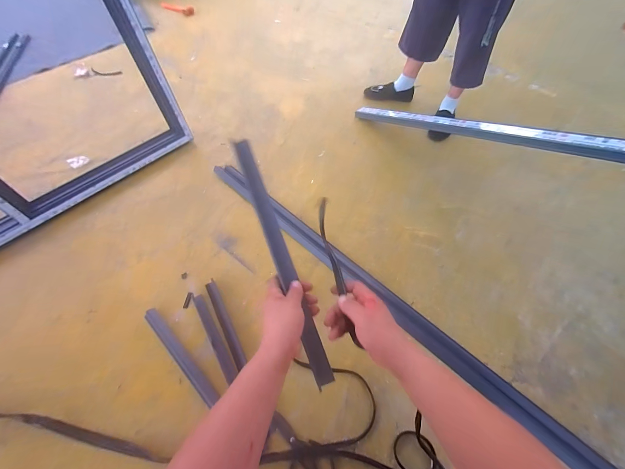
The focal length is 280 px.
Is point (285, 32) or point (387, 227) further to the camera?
point (285, 32)

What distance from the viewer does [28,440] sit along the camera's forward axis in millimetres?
650

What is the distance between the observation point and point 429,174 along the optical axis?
1.227 metres

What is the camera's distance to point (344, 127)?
4.448 ft

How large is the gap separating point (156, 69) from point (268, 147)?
1.616ft

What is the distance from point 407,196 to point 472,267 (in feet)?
1.186

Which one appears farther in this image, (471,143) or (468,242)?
(471,143)

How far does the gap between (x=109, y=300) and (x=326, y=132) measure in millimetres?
1087

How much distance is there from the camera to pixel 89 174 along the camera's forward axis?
3.458 ft

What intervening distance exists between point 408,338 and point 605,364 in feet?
1.916

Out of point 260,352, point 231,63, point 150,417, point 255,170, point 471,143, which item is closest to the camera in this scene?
point 260,352

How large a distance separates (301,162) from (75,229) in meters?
0.883

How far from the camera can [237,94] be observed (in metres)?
1.494

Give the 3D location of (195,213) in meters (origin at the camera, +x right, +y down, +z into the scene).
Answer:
(-0.440, -0.080, 1.041)

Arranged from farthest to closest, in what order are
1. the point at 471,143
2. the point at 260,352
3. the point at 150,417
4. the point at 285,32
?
the point at 285,32, the point at 471,143, the point at 150,417, the point at 260,352

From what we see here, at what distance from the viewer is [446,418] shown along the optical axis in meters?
0.351

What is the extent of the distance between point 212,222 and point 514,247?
1.122m

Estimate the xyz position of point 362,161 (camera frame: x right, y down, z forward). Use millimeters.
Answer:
(214, -315, 1196)

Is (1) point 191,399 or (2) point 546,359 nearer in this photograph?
(1) point 191,399

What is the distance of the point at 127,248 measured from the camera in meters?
0.950

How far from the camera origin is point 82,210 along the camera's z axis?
3.421ft

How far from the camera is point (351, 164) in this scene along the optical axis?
45.96 inches

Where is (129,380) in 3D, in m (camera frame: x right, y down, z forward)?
(-0.485, 0.387, 0.735)
